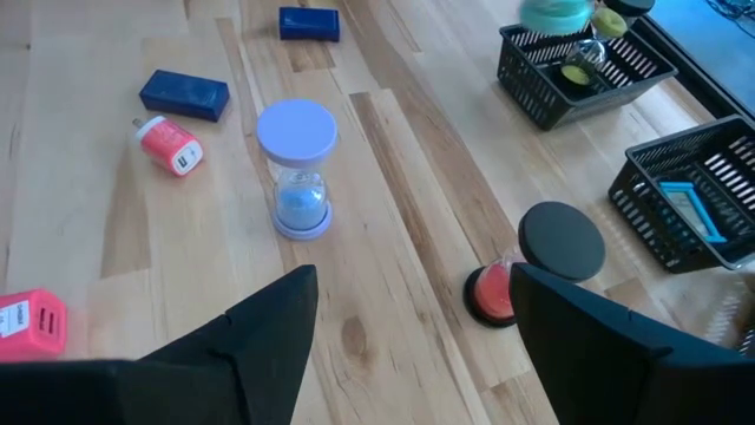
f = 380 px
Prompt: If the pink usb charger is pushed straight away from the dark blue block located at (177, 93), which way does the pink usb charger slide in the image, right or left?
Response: left

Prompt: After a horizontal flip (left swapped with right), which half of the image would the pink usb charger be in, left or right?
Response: right

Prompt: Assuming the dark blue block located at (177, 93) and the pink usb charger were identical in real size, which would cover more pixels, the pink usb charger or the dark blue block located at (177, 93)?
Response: the pink usb charger

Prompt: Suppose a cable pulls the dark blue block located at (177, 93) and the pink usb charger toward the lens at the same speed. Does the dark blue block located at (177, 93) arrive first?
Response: no

